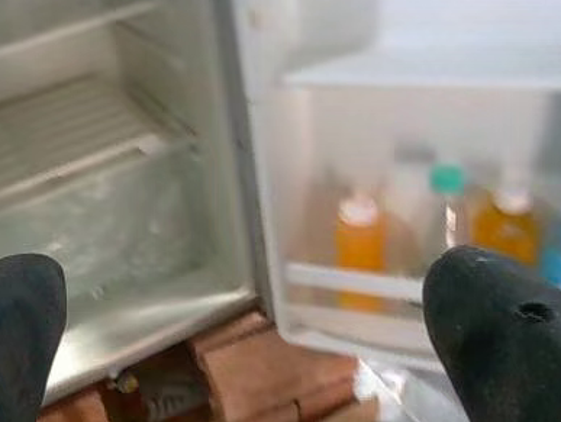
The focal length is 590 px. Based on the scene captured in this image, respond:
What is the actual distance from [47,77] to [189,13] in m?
0.347

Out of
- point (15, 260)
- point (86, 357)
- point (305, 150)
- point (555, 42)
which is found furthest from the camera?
point (86, 357)

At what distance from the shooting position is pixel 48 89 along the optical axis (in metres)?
0.863

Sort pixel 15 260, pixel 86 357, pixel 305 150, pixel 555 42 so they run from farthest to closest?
pixel 86 357 → pixel 305 150 → pixel 555 42 → pixel 15 260

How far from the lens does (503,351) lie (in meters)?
0.081

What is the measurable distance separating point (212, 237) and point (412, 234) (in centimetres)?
31.9

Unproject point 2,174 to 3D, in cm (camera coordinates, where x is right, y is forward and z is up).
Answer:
(-33.9, 69.4, 4.5)

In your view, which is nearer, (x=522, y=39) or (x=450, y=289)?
(x=450, y=289)

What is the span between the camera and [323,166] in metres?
0.620

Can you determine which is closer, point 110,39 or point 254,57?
point 254,57

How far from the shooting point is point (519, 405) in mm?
77

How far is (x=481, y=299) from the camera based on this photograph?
0.086 metres

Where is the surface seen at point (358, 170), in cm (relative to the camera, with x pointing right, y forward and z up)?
(7.5, 60.0, 3.9)

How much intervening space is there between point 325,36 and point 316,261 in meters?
0.257

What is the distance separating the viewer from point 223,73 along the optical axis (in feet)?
1.875

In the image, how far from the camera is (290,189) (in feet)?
2.084

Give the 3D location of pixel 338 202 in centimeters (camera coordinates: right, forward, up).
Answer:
(5.9, 63.2, 0.8)

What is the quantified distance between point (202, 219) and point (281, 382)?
0.242m

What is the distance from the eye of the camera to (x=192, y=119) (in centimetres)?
72.7

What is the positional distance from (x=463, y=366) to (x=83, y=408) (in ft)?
2.546

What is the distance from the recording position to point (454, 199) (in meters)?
0.591

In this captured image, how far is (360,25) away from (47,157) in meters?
0.413

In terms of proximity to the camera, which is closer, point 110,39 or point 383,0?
point 383,0
